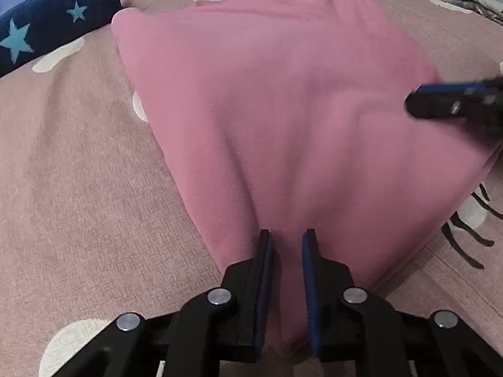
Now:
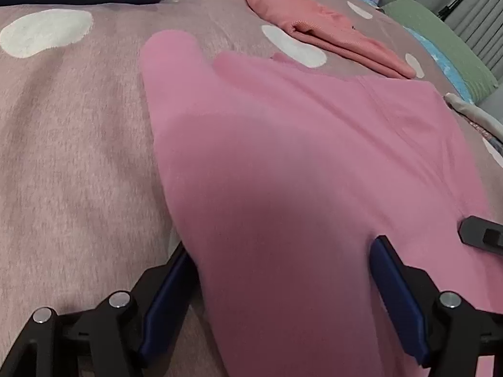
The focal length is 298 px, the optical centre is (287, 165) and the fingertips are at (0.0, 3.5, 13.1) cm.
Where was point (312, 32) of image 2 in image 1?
out of view
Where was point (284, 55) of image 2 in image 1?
[204, 1]
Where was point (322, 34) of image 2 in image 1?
out of view
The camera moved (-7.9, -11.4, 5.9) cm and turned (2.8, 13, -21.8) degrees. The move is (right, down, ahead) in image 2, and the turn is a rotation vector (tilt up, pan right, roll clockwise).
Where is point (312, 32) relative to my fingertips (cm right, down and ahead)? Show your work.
Same point in image 1: out of view, so can't triangulate
Estimated depth ≈ 28.0 cm
Right of the camera ≈ 2.5 cm
Down from the camera ≈ -13.5 cm
Offset = (right, down, depth) − fingertips = (2.5, -13.5, 28.0) − (0.0, 3.5, 13.1) = (2.5, -17.0, 14.9) cm
Between the fingers? no
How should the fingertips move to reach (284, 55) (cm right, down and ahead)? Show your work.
Same point in image 1: (204, 1)
Lens distortion: significant, but it mostly cancels in the depth
With the camera's turn undone = (204, 1) rotated by (-2.8, -13, 21.8) degrees = (200, -23)
Shift in x = 200 − 284 = -84 px
Pixels from centre = 200 − 287 = -87 px
Depth = (focal length × move right − pixels from centre × move ahead) / shift = (298 × (-7.9) − (-87) × 5.9) / (-84) = (-2354.2 − (-513.3)) / (-84) = -1840.9 / (-84) = 21.9 cm
Right of the camera ≈ -0.2 cm
Down from the camera ≈ -8.6 cm
Offset = (right, down, depth) − fingertips = (-0.2, -8.6, 21.9) − (0.0, 3.5, 13.1) = (-0.2, -12.1, 8.8) cm
Between the fingers? no
